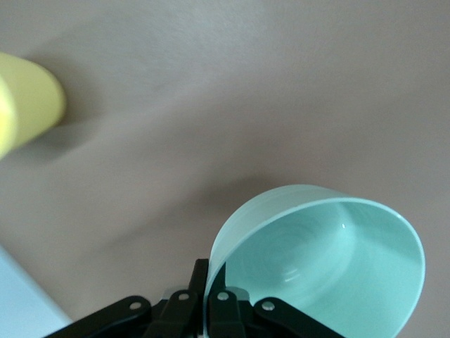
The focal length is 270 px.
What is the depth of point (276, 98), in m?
0.24
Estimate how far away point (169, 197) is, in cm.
26.8
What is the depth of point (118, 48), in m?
0.22
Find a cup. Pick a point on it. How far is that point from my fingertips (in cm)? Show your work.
Where the fingertips would meet: at (210, 275), depth: about 16.4 cm
Cup: at (332, 253), depth: about 19.0 cm
Forward = object depth - fingertip depth = 19.0 - 16.4 = 2.6 cm
Right of the fingertips: about 8.4 cm
Down from the fingertips: about -0.6 cm
Total distance = sqrt(forward^2 + right^2 + down^2) = sqrt(2.6^2 + 8.4^2 + (-0.6)^2) = 8.8 cm
